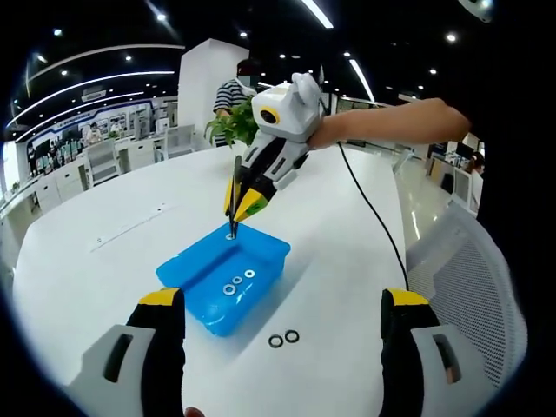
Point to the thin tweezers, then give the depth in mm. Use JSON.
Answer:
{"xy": [233, 195], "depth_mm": 233}

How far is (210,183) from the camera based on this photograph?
0.606 m

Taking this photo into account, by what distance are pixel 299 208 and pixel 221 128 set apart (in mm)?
433

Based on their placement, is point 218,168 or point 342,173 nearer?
point 218,168

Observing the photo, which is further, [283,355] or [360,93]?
[360,93]

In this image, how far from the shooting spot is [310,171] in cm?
81.3

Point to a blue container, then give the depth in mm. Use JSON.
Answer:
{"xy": [187, 264], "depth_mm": 240}

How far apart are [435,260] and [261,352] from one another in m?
0.347

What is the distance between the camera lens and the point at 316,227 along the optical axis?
416mm

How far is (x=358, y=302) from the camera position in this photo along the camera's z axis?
235 millimetres

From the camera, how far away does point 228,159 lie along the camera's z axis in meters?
0.922

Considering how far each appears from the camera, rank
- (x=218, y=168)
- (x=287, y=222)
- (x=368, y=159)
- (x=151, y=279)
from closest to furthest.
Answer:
(x=151, y=279) → (x=287, y=222) → (x=218, y=168) → (x=368, y=159)

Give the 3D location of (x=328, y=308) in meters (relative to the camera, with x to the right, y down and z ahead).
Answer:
(0.068, 0.143, 0.228)

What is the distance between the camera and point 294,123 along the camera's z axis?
0.635ft

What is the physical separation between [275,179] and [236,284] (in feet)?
0.541

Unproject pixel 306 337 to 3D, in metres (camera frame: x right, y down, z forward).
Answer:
(0.031, 0.162, 0.188)

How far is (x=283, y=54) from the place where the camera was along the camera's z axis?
121.98 inches

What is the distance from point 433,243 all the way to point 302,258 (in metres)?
0.283

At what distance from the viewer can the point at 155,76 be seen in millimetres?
3067
